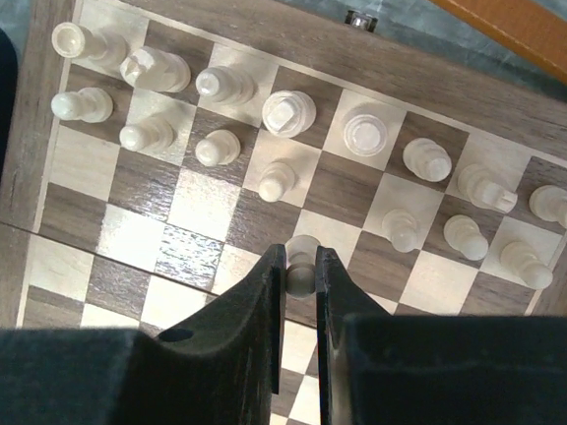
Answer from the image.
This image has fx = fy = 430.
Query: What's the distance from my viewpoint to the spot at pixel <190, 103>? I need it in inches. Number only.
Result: 7.9
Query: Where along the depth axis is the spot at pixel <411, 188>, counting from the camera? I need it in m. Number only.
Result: 0.198
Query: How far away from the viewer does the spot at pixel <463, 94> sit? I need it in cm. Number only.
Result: 18.4
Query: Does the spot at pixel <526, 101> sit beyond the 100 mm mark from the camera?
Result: yes
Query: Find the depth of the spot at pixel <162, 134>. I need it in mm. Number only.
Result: 199
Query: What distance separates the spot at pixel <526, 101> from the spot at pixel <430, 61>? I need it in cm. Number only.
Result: 4.7
